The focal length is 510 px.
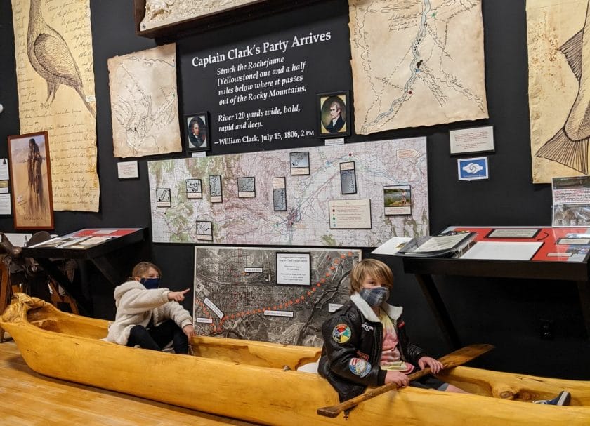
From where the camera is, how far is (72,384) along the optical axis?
139 inches

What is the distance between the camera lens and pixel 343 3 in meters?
3.42

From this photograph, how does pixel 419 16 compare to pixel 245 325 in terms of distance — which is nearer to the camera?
pixel 419 16

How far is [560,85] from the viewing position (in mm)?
2771

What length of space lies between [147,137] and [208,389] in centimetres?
233

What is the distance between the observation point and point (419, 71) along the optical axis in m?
3.14

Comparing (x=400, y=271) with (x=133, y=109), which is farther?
(x=133, y=109)

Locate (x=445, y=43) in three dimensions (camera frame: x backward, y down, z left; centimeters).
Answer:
(-305, -101, -90)

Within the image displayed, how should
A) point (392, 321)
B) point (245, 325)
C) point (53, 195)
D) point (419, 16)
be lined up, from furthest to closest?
point (53, 195)
point (245, 325)
point (419, 16)
point (392, 321)

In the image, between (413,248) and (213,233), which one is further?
(213,233)

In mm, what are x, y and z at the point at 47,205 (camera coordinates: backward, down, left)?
(-5090, -77, 2462)

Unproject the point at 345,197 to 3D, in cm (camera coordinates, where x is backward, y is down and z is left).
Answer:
(-348, -11, -34)

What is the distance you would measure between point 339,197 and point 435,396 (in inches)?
62.8

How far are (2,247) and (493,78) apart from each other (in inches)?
163

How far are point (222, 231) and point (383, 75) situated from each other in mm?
1717

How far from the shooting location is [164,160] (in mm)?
4285

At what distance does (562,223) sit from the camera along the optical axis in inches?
110

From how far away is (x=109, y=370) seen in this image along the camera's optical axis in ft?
10.7

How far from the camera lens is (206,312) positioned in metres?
4.08

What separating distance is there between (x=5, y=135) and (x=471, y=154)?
4776 mm

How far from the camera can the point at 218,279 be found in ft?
13.2

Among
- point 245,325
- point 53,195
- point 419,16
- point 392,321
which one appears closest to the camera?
point 392,321

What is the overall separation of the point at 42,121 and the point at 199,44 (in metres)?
2.06
